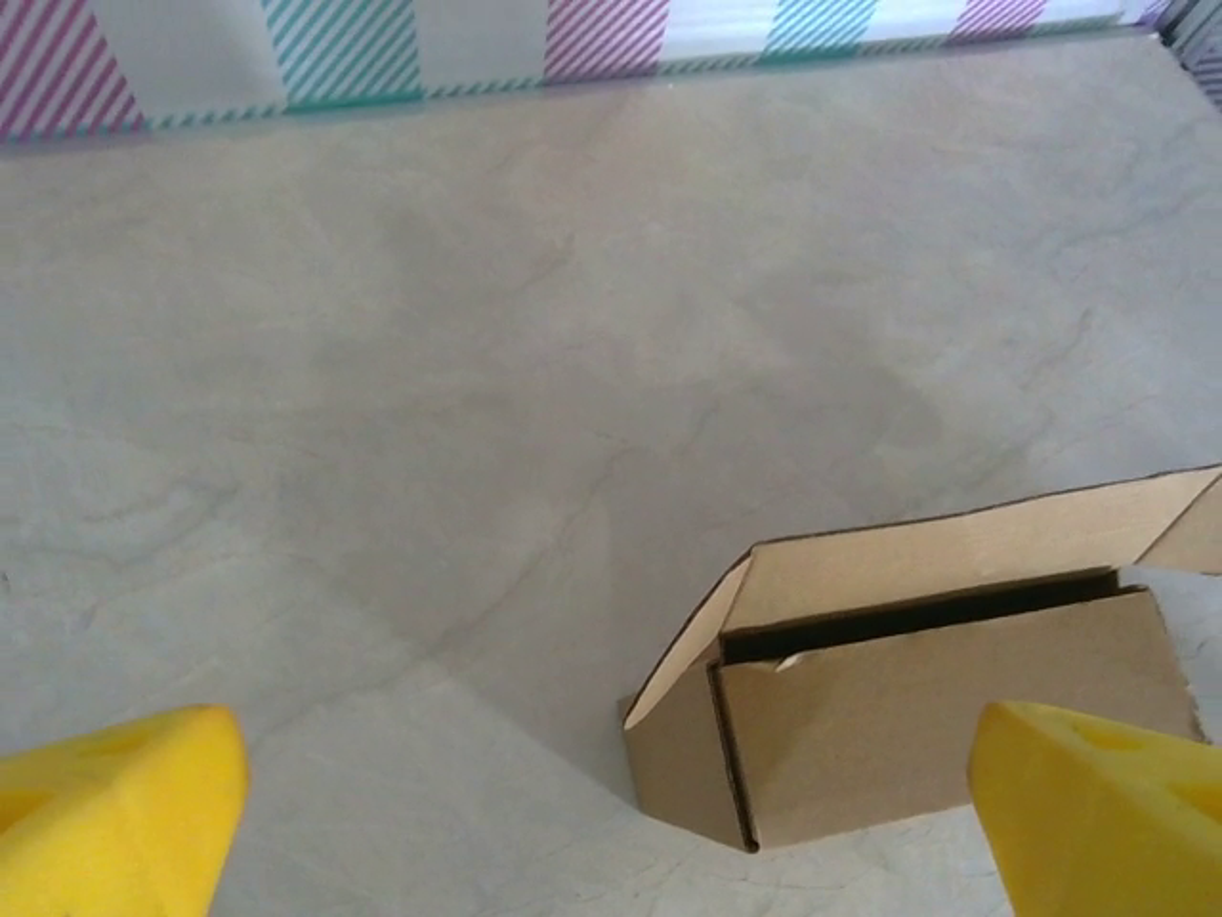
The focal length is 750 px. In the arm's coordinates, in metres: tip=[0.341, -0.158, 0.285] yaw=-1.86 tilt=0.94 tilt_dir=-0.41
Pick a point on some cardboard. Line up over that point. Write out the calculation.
Cardboard: at (816, 696)
Where the gripper would land: (508, 815)
Error right in the image ~ 0.079 m
Error up in the image ~ 0.026 m
Image right, in the arm's axes = (cos(yaw), sin(yaw)) = (cos(-1.86), sin(-1.86)) = (-0.285, -0.958)
Image up, in the arm's axes = (-sin(yaw), cos(yaw)) = (0.958, -0.285)
Move = error right * image right + error up * image up = 0.079 * (-0.285, -0.958) + 0.026 * (0.958, -0.285) = (0.002, -0.083) m
Target = tip + move = (0.341, -0.158) + (0.002, -0.083) = (0.343, -0.241) m
Distance to move = sqrt(0.002**2 + (-0.083)**2) = 0.083 m
Lined up before moving (within 0.02 m)? 0.083 >= 0.02, so no
